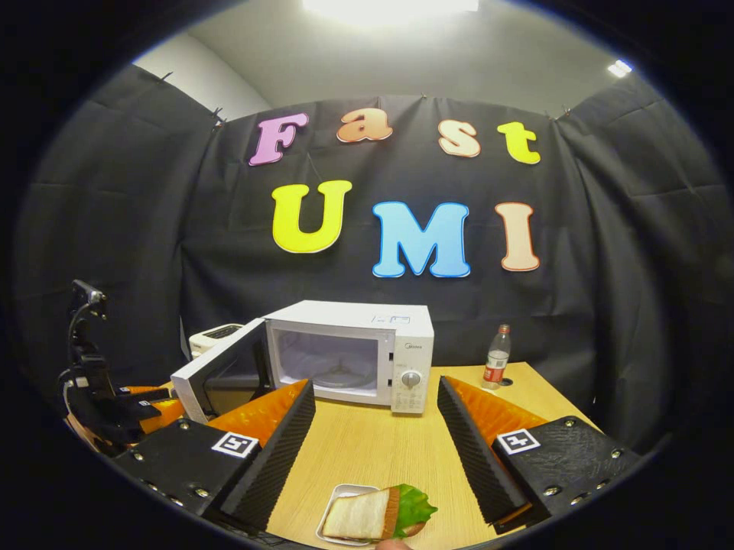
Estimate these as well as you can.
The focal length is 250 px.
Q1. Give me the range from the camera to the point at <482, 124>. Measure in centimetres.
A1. 82.0 cm.

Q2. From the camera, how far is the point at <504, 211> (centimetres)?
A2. Maybe 80.4 cm.

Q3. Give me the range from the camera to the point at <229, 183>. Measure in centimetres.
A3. Close to 94.2 cm.

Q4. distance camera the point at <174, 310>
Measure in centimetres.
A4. I'd estimate 87.2 cm.

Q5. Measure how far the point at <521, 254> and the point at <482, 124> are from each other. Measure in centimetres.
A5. About 69.6 cm, straight-line.

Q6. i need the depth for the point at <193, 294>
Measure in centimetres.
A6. 90.1 cm.

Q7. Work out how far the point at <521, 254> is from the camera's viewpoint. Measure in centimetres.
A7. Roughly 78.7 cm.

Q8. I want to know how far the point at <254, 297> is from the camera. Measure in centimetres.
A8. Close to 90.3 cm.

